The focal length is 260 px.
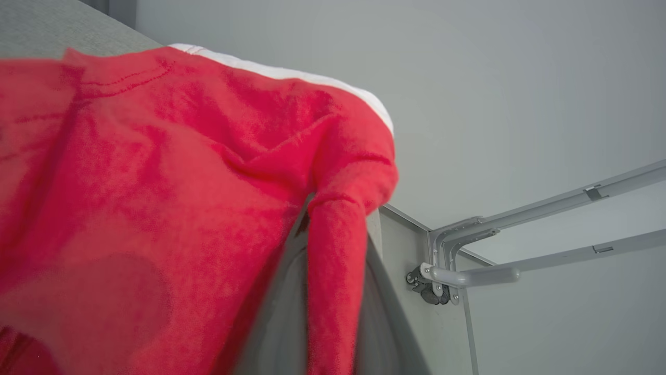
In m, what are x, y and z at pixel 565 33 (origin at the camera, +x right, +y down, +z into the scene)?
(0.348, -0.225, 0.358)

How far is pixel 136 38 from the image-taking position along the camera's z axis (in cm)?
21.2

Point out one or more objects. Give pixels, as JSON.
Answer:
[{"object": "garment", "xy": [156, 183]}]

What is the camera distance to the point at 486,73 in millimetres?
439

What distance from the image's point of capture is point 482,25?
387 millimetres

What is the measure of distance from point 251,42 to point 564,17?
0.49 meters

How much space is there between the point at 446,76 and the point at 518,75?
0.375 ft

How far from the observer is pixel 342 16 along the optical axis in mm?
397

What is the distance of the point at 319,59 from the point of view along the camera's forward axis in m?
0.46

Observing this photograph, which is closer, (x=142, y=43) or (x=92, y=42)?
(x=92, y=42)

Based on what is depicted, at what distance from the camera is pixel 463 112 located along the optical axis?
1.626ft

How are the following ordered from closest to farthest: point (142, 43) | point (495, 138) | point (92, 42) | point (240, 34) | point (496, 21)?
point (92, 42) < point (142, 43) < point (496, 21) < point (240, 34) < point (495, 138)

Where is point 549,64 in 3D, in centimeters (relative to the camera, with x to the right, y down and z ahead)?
(34.7, -19.0, 38.9)

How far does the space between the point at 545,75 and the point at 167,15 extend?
62.9 cm

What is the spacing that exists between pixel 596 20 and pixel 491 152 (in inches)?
10.24

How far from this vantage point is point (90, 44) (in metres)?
0.17

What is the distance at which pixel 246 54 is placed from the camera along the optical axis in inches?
18.13

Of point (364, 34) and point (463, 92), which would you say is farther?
point (463, 92)
